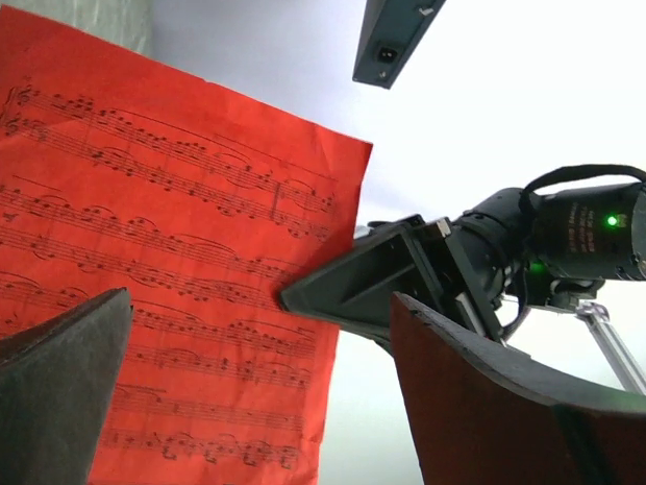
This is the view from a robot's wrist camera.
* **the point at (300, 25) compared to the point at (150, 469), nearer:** the point at (150, 469)
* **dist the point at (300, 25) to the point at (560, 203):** 51.6 centimeters
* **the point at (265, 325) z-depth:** 23.8 centimeters
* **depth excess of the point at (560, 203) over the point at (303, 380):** 4.3 centimeters
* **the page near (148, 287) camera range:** 21.0 centimeters
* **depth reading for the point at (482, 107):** 75.1 centimeters
